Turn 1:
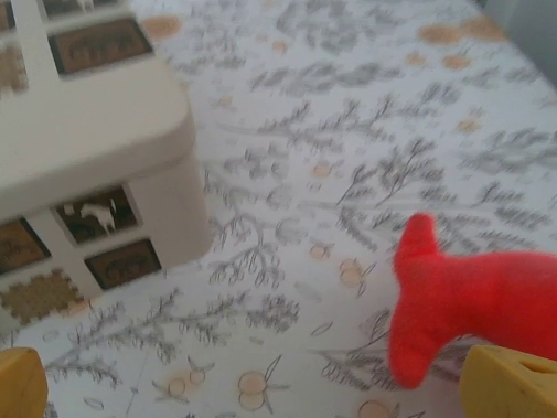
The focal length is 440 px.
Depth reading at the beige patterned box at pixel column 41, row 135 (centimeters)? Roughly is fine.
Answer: 14 cm
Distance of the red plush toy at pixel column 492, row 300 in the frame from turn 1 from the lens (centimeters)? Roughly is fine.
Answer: 15 cm
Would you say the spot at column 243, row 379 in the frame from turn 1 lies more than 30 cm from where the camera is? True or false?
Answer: false
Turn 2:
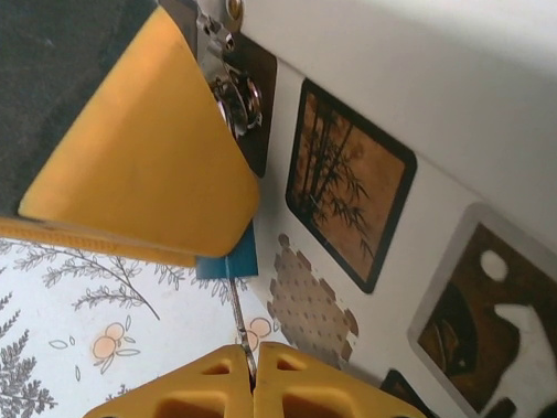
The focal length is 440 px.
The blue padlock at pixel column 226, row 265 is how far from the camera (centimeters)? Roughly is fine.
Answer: 9 cm
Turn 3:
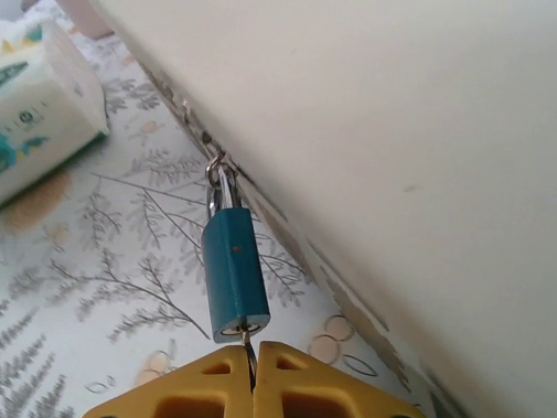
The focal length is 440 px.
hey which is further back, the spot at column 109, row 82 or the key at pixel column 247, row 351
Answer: the spot at column 109, row 82
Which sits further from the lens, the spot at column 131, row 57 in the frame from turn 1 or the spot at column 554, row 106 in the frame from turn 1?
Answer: the spot at column 554, row 106 in the frame from turn 1
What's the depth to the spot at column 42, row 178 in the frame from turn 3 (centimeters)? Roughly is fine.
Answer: 26 cm
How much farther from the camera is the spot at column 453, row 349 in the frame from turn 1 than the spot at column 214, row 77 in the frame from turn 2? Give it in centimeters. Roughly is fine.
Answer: 9 cm
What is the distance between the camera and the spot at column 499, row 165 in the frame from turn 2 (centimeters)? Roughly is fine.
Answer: 4 cm
